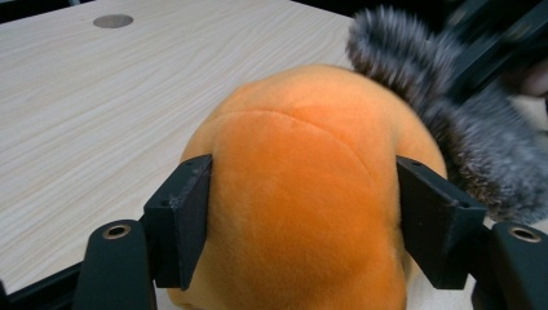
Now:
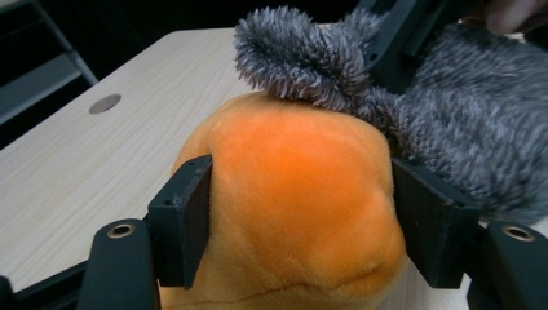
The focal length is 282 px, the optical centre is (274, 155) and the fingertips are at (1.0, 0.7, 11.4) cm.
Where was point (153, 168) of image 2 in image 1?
[166, 98]
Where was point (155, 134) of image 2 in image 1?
[171, 67]
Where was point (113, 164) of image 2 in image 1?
[118, 82]
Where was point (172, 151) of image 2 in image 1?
[189, 88]
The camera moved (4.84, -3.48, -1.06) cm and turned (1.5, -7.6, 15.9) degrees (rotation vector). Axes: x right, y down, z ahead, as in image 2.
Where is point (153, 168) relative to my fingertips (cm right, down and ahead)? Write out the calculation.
Match in image 1: (166, 98)
Lens distortion: small
Without the rotation = (166, 98) rotated by (-1.5, 7.6, -15.9) degrees = (197, 133)
Shift in x = 197 - 153 = 44 px
Pixels from centre = 197 - 274 = -77 px
Depth = (focal length * move right - pixels from centre * move ahead) / shift = (282 * 4.84 - (-77) * (-1.06)) / 44 = (1364.88 - 81.62) / 44 = 1283.26 / 44 = 29.2 cm
Right of the camera = (x - centre x) * depth / focal length = (153 - 274) * 29.2 / 282 = -12.5 cm
Down from the camera = (y - centre y) * depth / focal length = (168 - 155) * 29.2 / 282 = 1.3 cm
From the fingertips = (right, down, depth) - fingertips = (-12.5, 1.3, 29.2) - (1.0, 0.7, 11.4) = (-13.5, 0.6, 17.8) cm
If I closed now, would that point be between the fingertips? no
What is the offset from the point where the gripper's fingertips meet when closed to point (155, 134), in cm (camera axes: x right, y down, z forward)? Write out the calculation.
Match in image 1: (171, 67)
Lens distortion: small
Without the rotation = (171, 67) rotated by (-1.5, 7.6, -15.9) degrees = (194, 103)
Shift in x = 194 - 155 = 39 px
Pixels from centre = 194 - 274 = -80 px
Depth = (focal length * move right - pixels from centre * move ahead) / shift = (282 * 4.84 - (-80) * (-1.06)) / 39 = (1364.88 - 84.8) / 39 = 1280.08 / 39 = 32.8 cm
Right of the camera = (x - centre x) * depth / focal length = (155 - 274) * 32.8 / 282 = -13.8 cm
Down from the camera = (y - centre y) * depth / focal length = (134 - 155) * 32.8 / 282 = -2.4 cm
From the fingertips = (right, down, depth) - fingertips = (-13.8, -2.4, 32.8) - (1.0, 0.7, 11.4) = (-14.8, -3.1, 21.4) cm
If I closed now, would that point be between the fingertips? no
